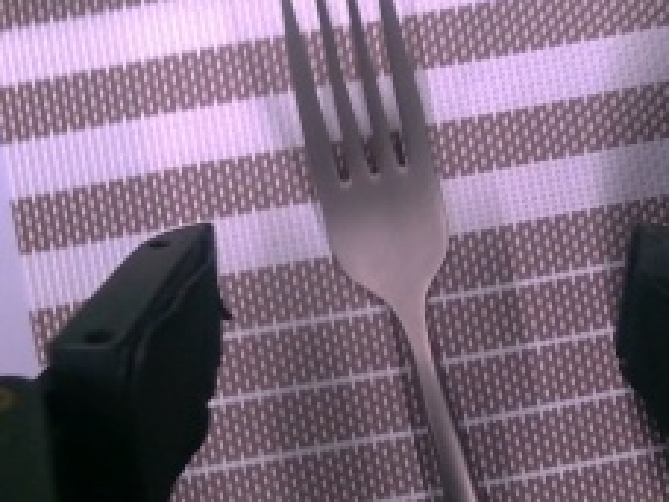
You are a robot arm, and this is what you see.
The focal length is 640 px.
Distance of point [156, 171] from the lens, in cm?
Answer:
Looks like 12.9 centimeters.
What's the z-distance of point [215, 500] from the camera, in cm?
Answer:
Roughly 13.2 centimeters from the viewpoint.
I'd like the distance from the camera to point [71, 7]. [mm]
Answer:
About 128 millimeters.
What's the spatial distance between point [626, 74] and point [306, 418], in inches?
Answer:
Estimated: 3.8 inches.
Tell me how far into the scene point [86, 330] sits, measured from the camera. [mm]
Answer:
The camera is 72 millimeters from point [86, 330].
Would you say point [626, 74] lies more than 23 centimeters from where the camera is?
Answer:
Nope.
